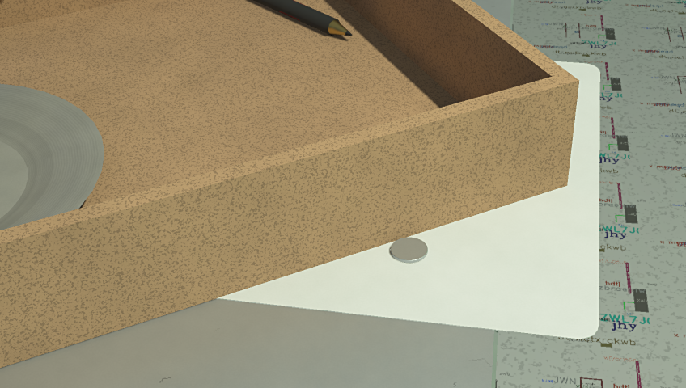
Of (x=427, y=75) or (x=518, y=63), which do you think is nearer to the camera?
(x=518, y=63)

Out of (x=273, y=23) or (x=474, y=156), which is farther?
(x=273, y=23)

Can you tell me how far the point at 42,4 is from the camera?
0.854 m

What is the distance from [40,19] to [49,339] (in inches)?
15.57

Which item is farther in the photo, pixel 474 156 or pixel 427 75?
pixel 427 75

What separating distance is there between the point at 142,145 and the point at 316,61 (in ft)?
0.519

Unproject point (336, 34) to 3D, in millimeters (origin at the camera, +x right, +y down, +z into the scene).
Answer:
(-5, -124, 814)

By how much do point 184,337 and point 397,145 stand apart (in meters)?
0.155

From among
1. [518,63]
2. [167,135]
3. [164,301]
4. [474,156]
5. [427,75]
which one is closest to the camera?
[164,301]

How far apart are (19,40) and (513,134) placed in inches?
16.79

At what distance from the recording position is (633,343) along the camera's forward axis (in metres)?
1.590

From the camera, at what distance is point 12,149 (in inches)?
27.32

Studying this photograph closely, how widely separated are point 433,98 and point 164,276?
267 millimetres

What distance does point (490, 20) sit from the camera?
2.217 feet

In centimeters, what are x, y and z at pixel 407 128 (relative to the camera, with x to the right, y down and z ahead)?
(3.5, -3.6, 57.3)

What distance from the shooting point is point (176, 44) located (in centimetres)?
81.7

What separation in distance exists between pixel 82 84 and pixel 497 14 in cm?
33.2

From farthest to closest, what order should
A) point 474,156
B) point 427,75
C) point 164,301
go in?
1. point 427,75
2. point 474,156
3. point 164,301

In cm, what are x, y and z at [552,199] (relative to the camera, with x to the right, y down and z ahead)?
(12.8, 0.3, 64.3)

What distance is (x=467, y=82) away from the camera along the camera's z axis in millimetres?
714

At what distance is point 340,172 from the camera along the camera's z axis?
1.867 feet

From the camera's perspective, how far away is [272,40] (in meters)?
0.818

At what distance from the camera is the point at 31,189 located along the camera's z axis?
0.653 meters
